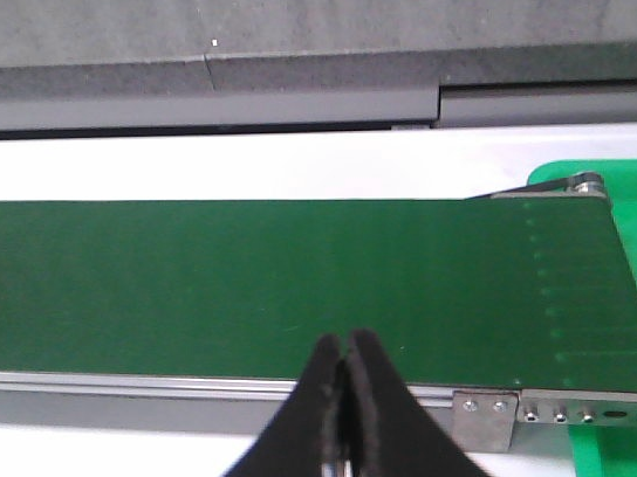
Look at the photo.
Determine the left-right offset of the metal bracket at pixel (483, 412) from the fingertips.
7.4 centimetres to the right
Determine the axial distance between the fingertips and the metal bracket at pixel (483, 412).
Approx. 16.2 centimetres
